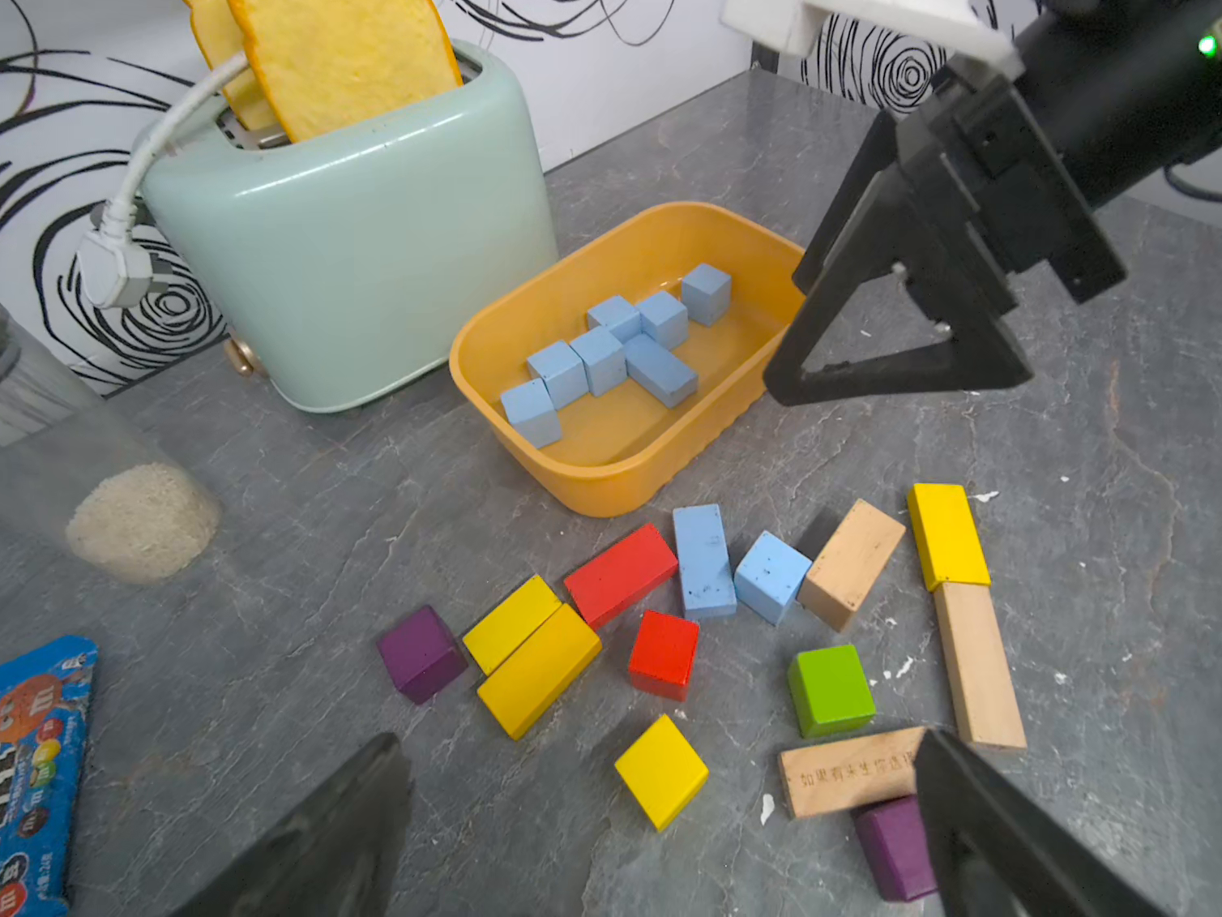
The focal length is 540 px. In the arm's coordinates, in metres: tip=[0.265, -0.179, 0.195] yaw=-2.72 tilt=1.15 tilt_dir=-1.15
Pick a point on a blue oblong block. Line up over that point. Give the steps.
Blue oblong block: pixel (703, 562)
Going straight down, the gripper lands at: (670, 838)
Error right in the image ≈ 0.022 m
Error up in the image ≈ 0.120 m
Image right, in the arm's axes = (cos(yaw), sin(yaw)) = (cos(-2.72), sin(-2.72)) = (-0.912, -0.409)
Image up, in the arm's axes = (-sin(yaw), cos(yaw)) = (0.409, -0.912)
Move = error right · image right + error up · image up = 0.022 · (-0.912, -0.409) + 0.120 · (0.409, -0.912) = (0.029, -0.118) m
Goal = tip + move = (0.265, -0.179) + (0.029, -0.118) = (0.294, -0.297) m
Length of the move = √(0.029² + (-0.118)²) = 0.122 m
Lined up before moving (within 0.02 m)? 0.122 ≥ 0.02, so no
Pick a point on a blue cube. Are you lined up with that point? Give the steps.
Blue cube: pixel (771, 576)
Going straight down, the gripper lands at: (670, 838)
Error right in the image ≈ 0.056 m
Error up in the image ≈ 0.104 m
Image right, in the arm's axes = (cos(yaw), sin(yaw)) = (cos(-2.72), sin(-2.72)) = (-0.912, -0.409)
Image up, in the arm's axes = (-sin(yaw), cos(yaw)) = (0.409, -0.912)
Move = error right · image right + error up · image up = 0.056 · (-0.912, -0.409) + 0.104 · (0.409, -0.912) = (-0.009, -0.118) m
Goal = tip + move = (0.265, -0.179) + (-0.009, -0.118) = (0.256, -0.297) m
Length of the move = √((-0.009)² + (-0.118)²) = 0.118 m
Lined up (within 0.02 m)? 0.118 ≥ 0.02, so no
